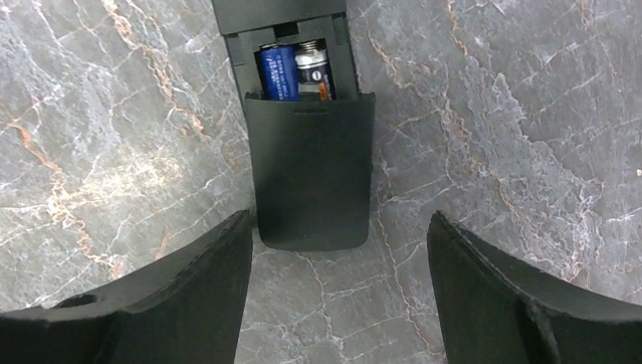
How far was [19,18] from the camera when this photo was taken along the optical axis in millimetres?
128

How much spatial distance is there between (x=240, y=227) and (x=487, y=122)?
94mm

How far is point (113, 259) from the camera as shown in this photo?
15.5cm

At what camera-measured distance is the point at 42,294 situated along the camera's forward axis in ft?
0.512

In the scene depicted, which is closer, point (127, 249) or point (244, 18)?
point (244, 18)

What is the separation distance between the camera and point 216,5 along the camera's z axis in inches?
4.80

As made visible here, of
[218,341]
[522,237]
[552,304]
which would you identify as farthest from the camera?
[522,237]

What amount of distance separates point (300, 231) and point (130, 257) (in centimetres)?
6.1

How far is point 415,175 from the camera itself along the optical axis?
0.518ft

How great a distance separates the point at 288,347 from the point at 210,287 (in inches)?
3.30

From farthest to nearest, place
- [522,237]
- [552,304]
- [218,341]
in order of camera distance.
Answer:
[522,237]
[218,341]
[552,304]

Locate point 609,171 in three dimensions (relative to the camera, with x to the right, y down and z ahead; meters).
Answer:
(0.116, -0.004, 0.167)

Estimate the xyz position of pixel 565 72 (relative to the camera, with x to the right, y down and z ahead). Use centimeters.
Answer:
(8.9, -4.0, 15.2)

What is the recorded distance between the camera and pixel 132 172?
0.146 metres

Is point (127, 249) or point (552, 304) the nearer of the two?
point (552, 304)

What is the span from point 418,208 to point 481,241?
0.052m

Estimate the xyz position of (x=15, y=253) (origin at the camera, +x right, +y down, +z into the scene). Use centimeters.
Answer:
(-10.2, 2.4, 15.0)

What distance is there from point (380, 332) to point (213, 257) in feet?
0.322

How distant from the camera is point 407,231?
165mm

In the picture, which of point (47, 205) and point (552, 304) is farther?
point (47, 205)

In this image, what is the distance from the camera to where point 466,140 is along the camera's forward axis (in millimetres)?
156

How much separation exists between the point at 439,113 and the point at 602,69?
0.064 meters

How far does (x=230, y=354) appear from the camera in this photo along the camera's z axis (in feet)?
0.401
